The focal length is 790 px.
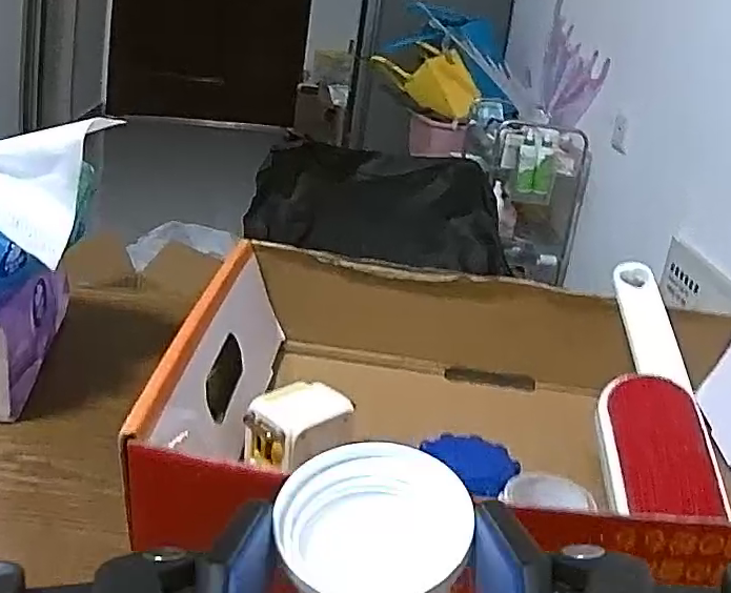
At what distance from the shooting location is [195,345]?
35.0 cm

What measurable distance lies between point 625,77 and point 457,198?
633 millimetres

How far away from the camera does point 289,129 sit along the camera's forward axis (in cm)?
454.5

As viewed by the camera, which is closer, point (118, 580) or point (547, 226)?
point (118, 580)

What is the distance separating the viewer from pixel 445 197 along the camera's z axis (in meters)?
1.535

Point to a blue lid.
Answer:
[471,463]

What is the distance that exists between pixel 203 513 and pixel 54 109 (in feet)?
12.515

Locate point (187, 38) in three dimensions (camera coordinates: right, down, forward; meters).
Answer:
(-1.048, -1.527, 4.403)

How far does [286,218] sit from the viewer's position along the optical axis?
1463 mm

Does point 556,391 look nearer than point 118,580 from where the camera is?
No

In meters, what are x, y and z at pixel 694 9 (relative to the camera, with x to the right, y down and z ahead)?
(0.686, -0.607, 1.475)

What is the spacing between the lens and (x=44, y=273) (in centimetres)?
43.2

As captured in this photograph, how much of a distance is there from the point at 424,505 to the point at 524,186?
1.807m

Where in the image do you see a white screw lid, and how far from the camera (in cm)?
[373, 533], 15.1 cm

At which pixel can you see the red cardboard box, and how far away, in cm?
(193, 505), 27.3 cm

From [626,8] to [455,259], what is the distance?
867 millimetres

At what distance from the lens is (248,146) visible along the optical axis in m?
4.128

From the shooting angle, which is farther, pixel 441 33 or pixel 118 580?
pixel 441 33

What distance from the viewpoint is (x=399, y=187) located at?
60.43 inches

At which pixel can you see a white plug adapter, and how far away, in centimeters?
(300, 426), 34.8 centimeters

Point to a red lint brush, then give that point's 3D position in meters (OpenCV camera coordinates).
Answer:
[661, 457], at (0.140, 0.076, 0.349)

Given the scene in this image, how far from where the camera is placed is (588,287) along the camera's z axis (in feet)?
6.339
